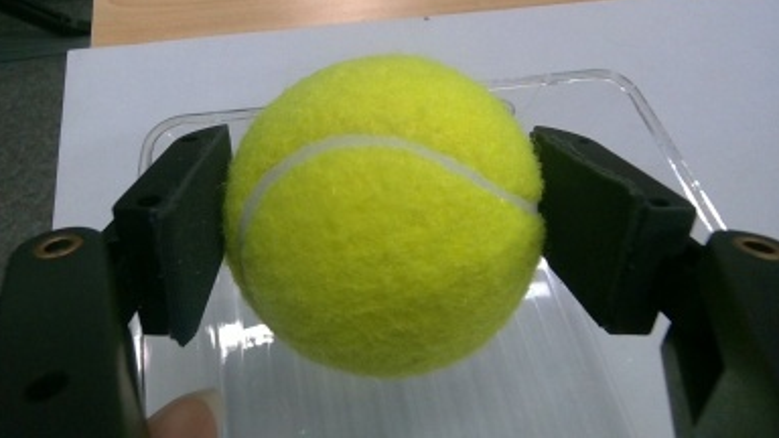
**How far is the tennis ball from where the picture was taken? Tell me briefly.**
Looks like 0.080 meters.

**Can I get the width of the tennis ball? Answer in a sentence.**
I'd estimate 0.067 meters.

